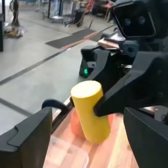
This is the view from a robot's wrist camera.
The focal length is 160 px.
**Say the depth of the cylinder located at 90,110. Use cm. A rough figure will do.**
16 cm

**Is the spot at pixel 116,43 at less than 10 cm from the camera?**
nope

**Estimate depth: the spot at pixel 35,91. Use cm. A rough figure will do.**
219 cm

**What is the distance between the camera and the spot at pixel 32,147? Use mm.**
67 mm

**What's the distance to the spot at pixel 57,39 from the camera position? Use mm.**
4315 mm

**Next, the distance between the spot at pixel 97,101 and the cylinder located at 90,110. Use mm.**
11 mm

